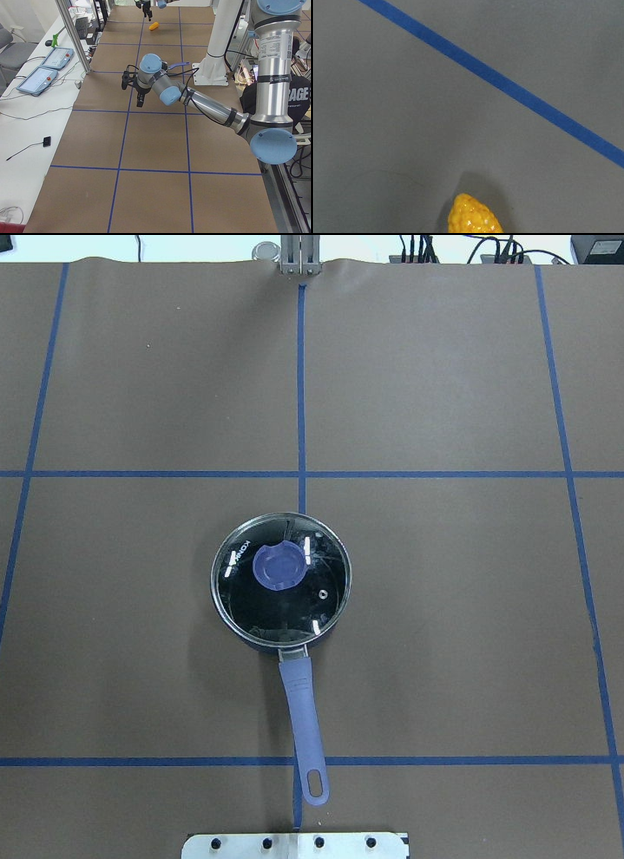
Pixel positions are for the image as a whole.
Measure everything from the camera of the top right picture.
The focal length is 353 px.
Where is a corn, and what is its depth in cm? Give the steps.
Position in the image: (478, 227)
Edge pixels: (448, 221), (498, 221)
Span in the image = 498 - 448 = 50 px
Actual span ~ 3.2 cm
Depth = focal length * actual span / span in the image = 353 * 3.2 / 50 = 22.6 cm
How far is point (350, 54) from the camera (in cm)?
25.1
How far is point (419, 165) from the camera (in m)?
0.25
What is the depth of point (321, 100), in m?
0.25
